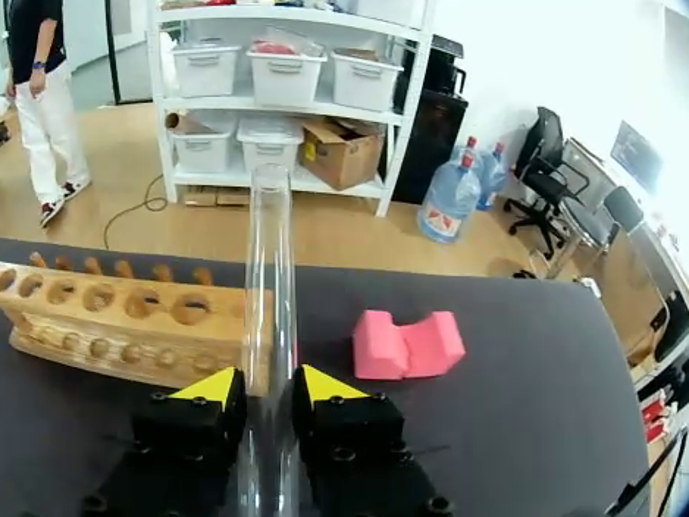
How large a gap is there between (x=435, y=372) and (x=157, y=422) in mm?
230

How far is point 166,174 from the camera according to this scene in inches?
52.74

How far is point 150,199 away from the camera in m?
1.45

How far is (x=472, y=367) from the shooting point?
0.27m

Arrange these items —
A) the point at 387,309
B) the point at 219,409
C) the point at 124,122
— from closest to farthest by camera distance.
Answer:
1. the point at 219,409
2. the point at 387,309
3. the point at 124,122

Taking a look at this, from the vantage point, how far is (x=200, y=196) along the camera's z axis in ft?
4.87

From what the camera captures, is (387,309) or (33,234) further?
(33,234)

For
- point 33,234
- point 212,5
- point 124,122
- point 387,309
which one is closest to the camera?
point 387,309

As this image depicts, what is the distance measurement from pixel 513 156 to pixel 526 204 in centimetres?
47.4

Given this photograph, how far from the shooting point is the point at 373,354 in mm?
214

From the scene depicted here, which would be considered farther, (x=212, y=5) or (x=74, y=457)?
(x=212, y=5)

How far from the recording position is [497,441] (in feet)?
0.71

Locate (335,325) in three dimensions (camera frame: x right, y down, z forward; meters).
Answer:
(-0.007, 0.058, 0.266)

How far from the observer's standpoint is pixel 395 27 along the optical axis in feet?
3.27

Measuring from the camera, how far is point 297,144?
53.91 inches

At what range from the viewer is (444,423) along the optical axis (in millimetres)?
221

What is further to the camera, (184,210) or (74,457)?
(184,210)

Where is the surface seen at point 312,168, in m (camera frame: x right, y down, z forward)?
(-0.154, -0.460, 1.532)

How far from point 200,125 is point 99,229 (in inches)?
29.96

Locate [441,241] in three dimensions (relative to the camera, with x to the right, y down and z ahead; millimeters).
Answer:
(538, -90, 1655)

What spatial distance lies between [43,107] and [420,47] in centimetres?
179.0

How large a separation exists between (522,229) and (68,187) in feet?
10.02

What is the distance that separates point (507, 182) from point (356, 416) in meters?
2.52
